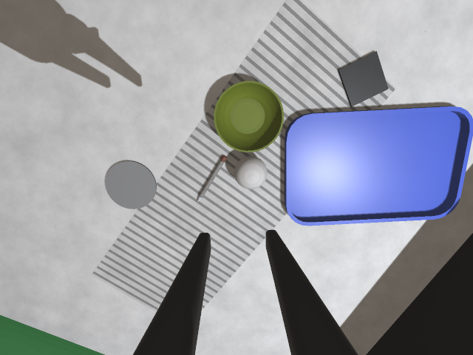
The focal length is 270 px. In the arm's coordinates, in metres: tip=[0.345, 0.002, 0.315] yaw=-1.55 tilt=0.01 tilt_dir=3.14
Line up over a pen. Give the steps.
Pen: pixel (212, 177)
Spot straight below the gripper: (234, 150)
Gap right in the image ≈ -0.042 m
Gap up in the image ≈ -0.046 m
Image right, in the arm's axes = (cos(yaw), sin(yaw)) = (cos(-1.55), sin(-1.55)) = (0.021, -1.000)
Image up, in the arm's axes = (-sin(yaw), cos(yaw)) = (1.000, 0.021)
Move = gap right × image right + gap up × image up = -0.042 × (0.021, -1.000) + (-0.046) × (1.000, 0.021) = (-0.047, 0.041) m
Goal = tip + move = (0.345, 0.002) + (-0.047, 0.041) = (0.298, 0.043) m
Distance to move = √((-0.047)² + 0.041²) = 0.062 m
Lined up before moving (within 0.02 m)? 0.062 ≥ 0.02, so no
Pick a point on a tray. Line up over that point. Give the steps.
Tray: pixel (376, 165)
Spot straight below the gripper: (234, 150)
Gap right in the image ≈ 0.257 m
Gap up in the image ≈ -0.036 m
Image right, in the arm's axes = (cos(yaw), sin(yaw)) = (cos(-1.55), sin(-1.55)) = (0.021, -1.000)
Image up, in the arm's axes = (-sin(yaw), cos(yaw)) = (1.000, 0.021)
Move = gap right × image right + gap up × image up = 0.257 × (0.021, -1.000) + (-0.036) × (1.000, 0.021) = (-0.031, -0.258) m
Goal = tip + move = (0.345, 0.002) + (-0.031, -0.258) = (0.314, -0.256) m
Distance to move = √((-0.031)² + (-0.258)²) = 0.260 m
Lined up before moving (within 0.02 m)? 0.260 ≥ 0.02, so no
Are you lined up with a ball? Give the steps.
Ball: pixel (250, 172)
Spot straight below the gripper: (234, 150)
Gap right in the image ≈ 0.025 m
Gap up in the image ≈ -0.028 m
Image right, in the arm's axes = (cos(yaw), sin(yaw)) = (cos(-1.55), sin(-1.55)) = (0.021, -1.000)
Image up, in the arm's axes = (-sin(yaw), cos(yaw)) = (1.000, 0.021)
Move = gap right × image right + gap up × image up = 0.025 × (0.021, -1.000) + (-0.028) × (1.000, 0.021) = (-0.027, -0.026) m
Goal = tip + move = (0.345, 0.002) + (-0.027, -0.026) = (0.318, -0.024) m
Distance to move = √((-0.027)² + (-0.026)²) = 0.037 m
Lined up (within 0.02 m)? 0.037 ≥ 0.02, so no
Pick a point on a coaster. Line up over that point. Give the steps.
Coaster: pixel (131, 184)
Spot straight below the gripper: (234, 150)
Gap right in the image ≈ -0.191 m
Gap up in the image ≈ -0.055 m
Image right, in the arm's axes = (cos(yaw), sin(yaw)) = (cos(-1.55), sin(-1.55)) = (0.021, -1.000)
Image up, in the arm's axes = (-sin(yaw), cos(yaw)) = (1.000, 0.021)
Move = gap right × image right + gap up × image up = -0.191 × (0.021, -1.000) + (-0.055) × (1.000, 0.021) = (-0.059, 0.190) m
Goal = tip + move = (0.345, 0.002) + (-0.059, 0.190) = (0.286, 0.192) m
Distance to move = √((-0.059)² + 0.190²) = 0.199 m
Lined up before moving (within 0.02 m)? 0.199 ≥ 0.02, so no
